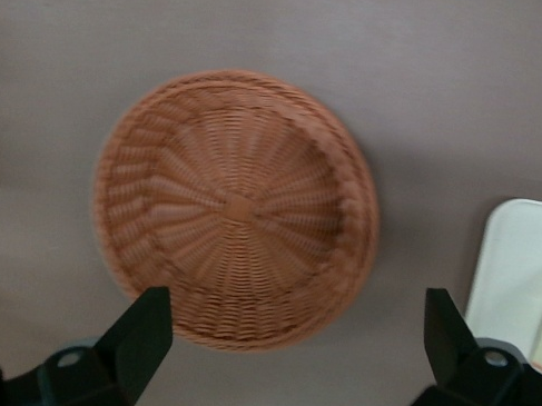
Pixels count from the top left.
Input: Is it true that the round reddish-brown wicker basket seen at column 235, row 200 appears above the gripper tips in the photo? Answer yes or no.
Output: Yes
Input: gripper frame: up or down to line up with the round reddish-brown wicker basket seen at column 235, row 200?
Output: down
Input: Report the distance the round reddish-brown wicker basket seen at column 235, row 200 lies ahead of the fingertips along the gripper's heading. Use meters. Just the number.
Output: 0.31
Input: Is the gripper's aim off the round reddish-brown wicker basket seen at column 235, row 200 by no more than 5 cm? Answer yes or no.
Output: No
